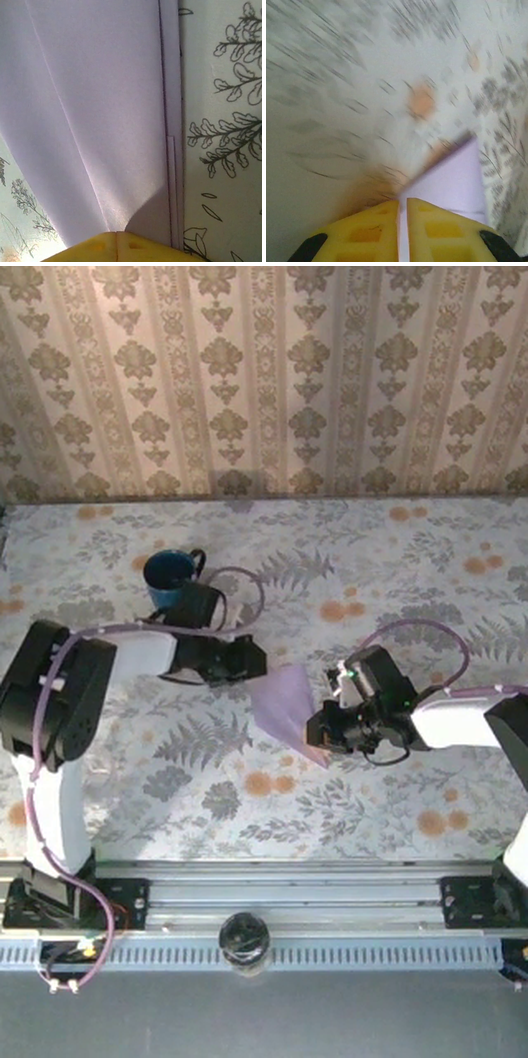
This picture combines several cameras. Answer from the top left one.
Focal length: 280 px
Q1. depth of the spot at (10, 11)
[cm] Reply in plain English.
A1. Seen from the camera, the spot at (10, 11) lies at a depth of 11 cm.

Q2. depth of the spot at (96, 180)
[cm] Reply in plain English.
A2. Seen from the camera, the spot at (96, 180) lies at a depth of 9 cm.

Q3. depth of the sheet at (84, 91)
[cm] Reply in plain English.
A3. Seen from the camera, the sheet at (84, 91) lies at a depth of 9 cm.

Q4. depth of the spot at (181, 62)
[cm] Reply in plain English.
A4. Seen from the camera, the spot at (181, 62) lies at a depth of 7 cm.

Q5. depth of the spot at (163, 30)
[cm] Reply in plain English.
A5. Seen from the camera, the spot at (163, 30) lies at a depth of 7 cm.

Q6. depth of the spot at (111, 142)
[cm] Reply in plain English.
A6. Seen from the camera, the spot at (111, 142) lies at a depth of 9 cm.

